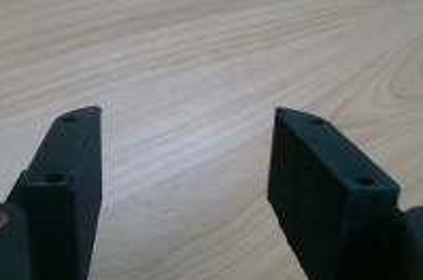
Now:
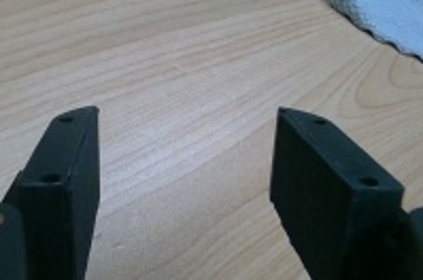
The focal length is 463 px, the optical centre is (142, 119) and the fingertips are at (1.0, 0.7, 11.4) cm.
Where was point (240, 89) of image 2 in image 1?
[280, 74]
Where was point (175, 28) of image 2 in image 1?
[217, 12]
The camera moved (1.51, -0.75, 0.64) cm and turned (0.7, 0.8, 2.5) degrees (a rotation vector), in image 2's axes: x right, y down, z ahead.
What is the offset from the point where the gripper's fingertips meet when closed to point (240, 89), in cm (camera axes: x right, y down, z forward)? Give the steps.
Same point in image 1: (280, 74)
Lens distortion: small
Corrected for the turn = (280, 74) rotated by (-0.7, -0.8, -2.5) degrees = (271, 74)
Shift in x = 271 − 240 = 31 px
Pixels from centre = 271 − 142 = 129 px
Depth = (focal length × move right − pixels from centre × move ahead) ÷ shift = (463 × 1.51 − 129 × 0.64) ÷ 31 = (699.13 − 82.56) ÷ 31 = 616.57 ÷ 31 = 19.9 cm
Right of the camera = (x − centre x) × depth ÷ focal length = (240 − 142) × 19.9 ÷ 463 = 4.2 cm
Down from the camera = (y − centre y) × depth ÷ focal length = (89 − 119) × 19.9 ÷ 463 = -1.3 cm
From the fingertips = (right, down, depth) − fingertips = (4.2, -1.3, 19.9) − (1.0, 0.7, 11.4) = (3.2, -2.0, 8.5) cm
Between the fingers? no
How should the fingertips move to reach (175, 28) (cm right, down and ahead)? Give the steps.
Same point in image 1: (217, 12)
Lens distortion: small
Corrected for the turn = (217, 12) rotated by (-0.7, -0.8, -2.5) degrees = (206, 15)
Shift in x = 206 − 175 = 31 px
Pixels from centre = 206 − 142 = 64 px
Depth = (focal length × move right − pixels from centre × move ahead) ÷ shift = (463 × 1.51 − 64 × 0.64) ÷ 31 = (699.13 − 40.96) ÷ 31 = 658.17 ÷ 31 = 21.2 cm
Right of the camera = (x − centre x) × depth ÷ focal length = (175 − 142) × 21.2 ÷ 463 = 1.5 cm
Down from the camera = (y − centre y) × depth ÷ focal length = (28 − 119) × 21.2 ÷ 463 = -4.2 cm
From the fingertips = (right, down, depth) − fingertips = (1.5, -4.2, 21.2) − (1.0, 0.7, 11.4) = (0.5, -4.9, 9.8) cm
Between the fingers? no
